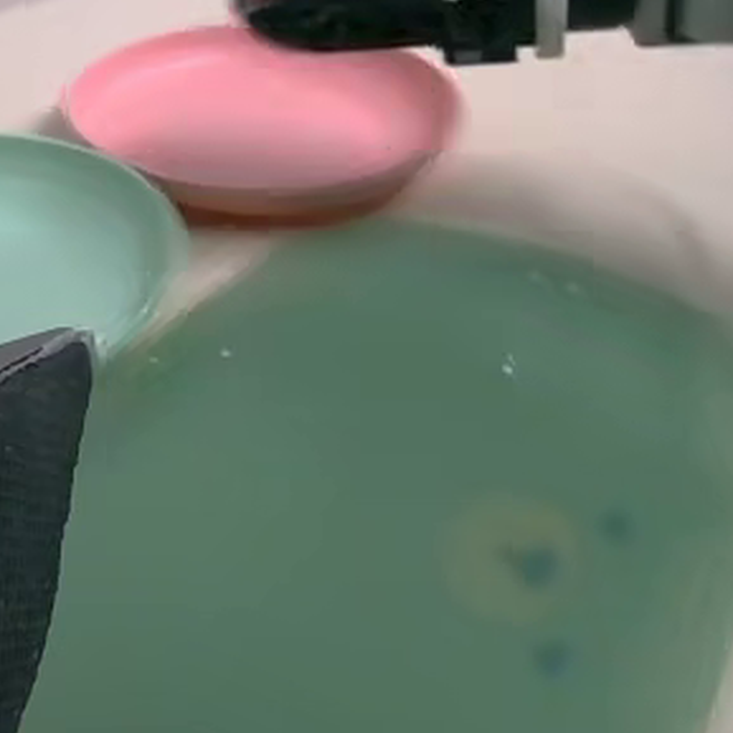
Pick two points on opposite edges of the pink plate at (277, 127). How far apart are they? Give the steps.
Physical span ≈ 18.4 cm
Edge pixels: (64, 98), (439, 150)
Apparent span = √((439 - 64)² + (150 - 98)²) = 379 px
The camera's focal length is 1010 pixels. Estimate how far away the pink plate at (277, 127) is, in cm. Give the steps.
Distance = focal length · physical span / apparent span = 1010 · 18.4 / 379 = 49.0 cm
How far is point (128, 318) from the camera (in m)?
0.353
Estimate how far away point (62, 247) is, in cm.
39.7
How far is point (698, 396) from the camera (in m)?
0.339
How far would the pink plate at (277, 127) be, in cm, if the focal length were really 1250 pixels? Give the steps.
Distance = focal length · physical span / apparent span = 1250 · 18.4 / 379 = 60.7 cm
